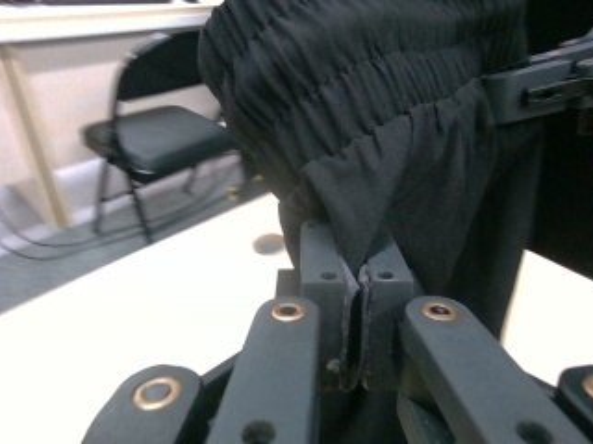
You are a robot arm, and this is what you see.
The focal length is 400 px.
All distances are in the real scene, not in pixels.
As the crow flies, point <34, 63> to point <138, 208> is 0.55 metres.
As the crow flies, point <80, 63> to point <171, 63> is 0.42 metres.
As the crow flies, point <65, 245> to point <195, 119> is 0.65 metres.
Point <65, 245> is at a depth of 1.46 metres.
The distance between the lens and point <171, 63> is 1.12 metres.
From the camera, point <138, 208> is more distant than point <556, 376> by 0.82 metres.
